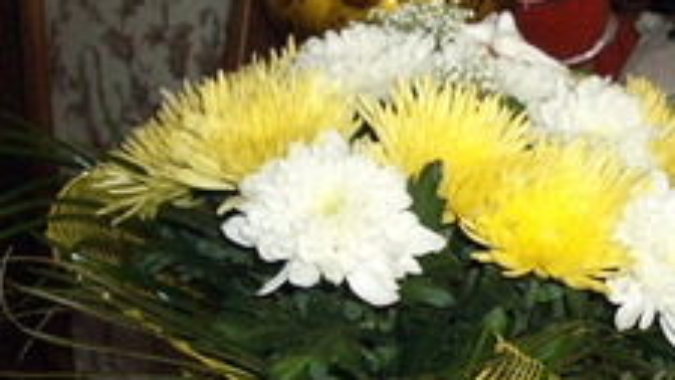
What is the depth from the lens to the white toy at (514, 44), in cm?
142.0
